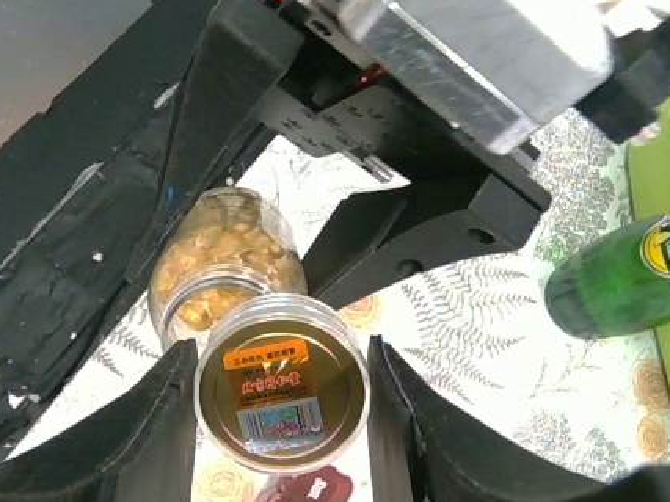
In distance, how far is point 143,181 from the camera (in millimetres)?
405

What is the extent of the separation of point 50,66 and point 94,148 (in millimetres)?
70

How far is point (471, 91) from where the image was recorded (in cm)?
10.8

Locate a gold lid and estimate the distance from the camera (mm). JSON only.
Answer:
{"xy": [280, 386], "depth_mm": 135}

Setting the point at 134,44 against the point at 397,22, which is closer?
the point at 397,22

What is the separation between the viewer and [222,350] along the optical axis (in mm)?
133

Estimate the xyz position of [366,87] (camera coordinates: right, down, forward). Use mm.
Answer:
(8, -43, 164)

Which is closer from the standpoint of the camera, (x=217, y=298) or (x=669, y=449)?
(x=217, y=298)

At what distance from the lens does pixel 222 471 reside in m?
0.07

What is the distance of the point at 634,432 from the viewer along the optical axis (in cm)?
44.6

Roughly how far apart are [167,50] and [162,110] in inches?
1.98

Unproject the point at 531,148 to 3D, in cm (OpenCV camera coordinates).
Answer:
(5.4, -2.9, 17.8)

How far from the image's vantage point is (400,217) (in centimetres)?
19.6

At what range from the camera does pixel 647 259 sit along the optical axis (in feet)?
1.22

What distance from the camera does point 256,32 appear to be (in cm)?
14.3

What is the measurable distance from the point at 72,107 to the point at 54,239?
9.6 centimetres

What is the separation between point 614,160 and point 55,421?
471 millimetres

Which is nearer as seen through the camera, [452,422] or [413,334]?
[452,422]
